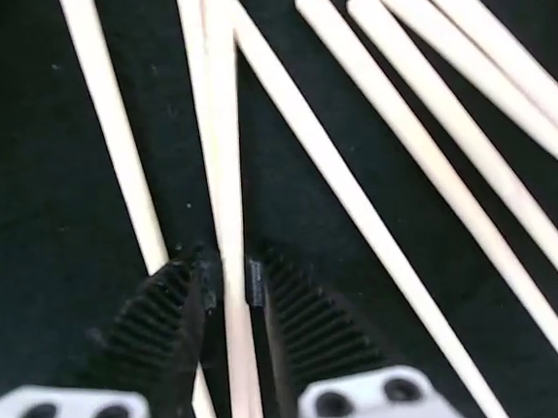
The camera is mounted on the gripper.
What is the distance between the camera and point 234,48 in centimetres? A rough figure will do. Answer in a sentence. It's about 9 cm away.
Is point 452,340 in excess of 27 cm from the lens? No.
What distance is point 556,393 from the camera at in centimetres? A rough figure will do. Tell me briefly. Estimated at 15 cm.
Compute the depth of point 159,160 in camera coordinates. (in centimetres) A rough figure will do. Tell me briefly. Around 10 cm.
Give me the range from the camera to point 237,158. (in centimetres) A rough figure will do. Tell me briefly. About 10 cm from the camera.
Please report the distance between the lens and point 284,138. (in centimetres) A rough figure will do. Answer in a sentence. It's 10 cm away.
